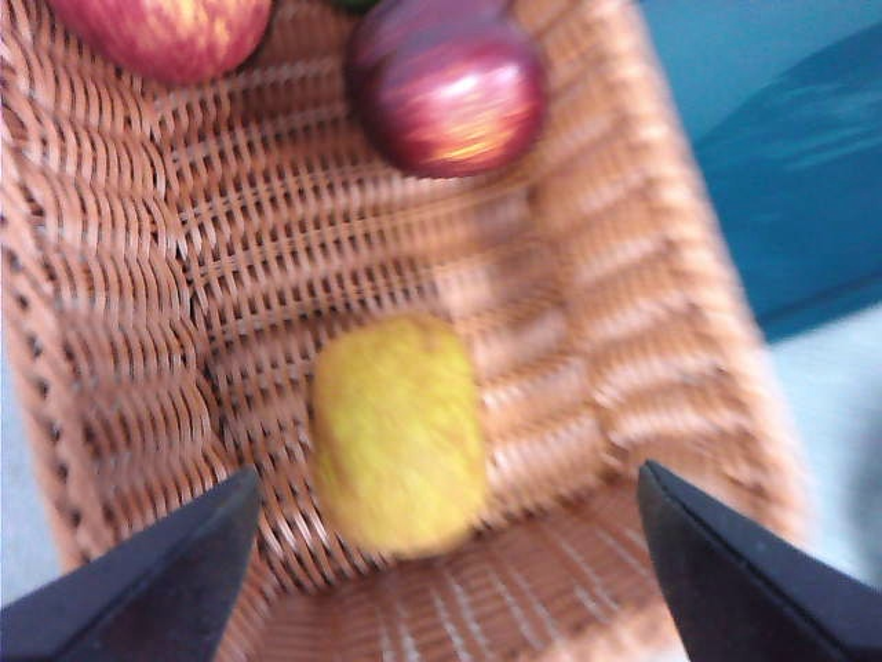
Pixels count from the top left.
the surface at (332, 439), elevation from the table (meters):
0.052
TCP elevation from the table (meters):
0.110
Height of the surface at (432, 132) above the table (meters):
0.052
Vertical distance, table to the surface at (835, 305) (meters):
0.000
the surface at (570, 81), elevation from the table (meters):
0.042
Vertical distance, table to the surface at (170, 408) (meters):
0.032
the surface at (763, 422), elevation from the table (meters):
0.062
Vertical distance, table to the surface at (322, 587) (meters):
0.000
